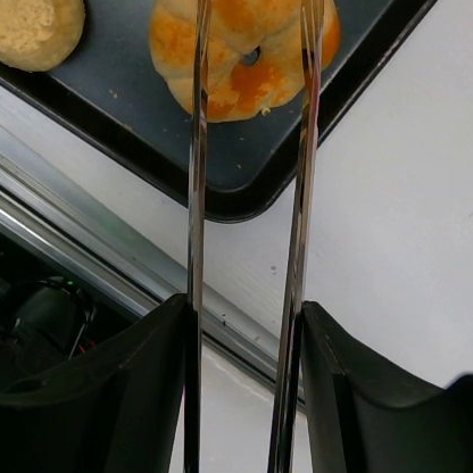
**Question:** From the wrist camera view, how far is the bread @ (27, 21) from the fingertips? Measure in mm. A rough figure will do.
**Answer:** Roughly 195 mm.

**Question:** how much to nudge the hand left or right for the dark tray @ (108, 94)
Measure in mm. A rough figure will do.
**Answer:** Left 93 mm.

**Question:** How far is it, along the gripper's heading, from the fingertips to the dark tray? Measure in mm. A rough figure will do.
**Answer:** Roughly 176 mm.

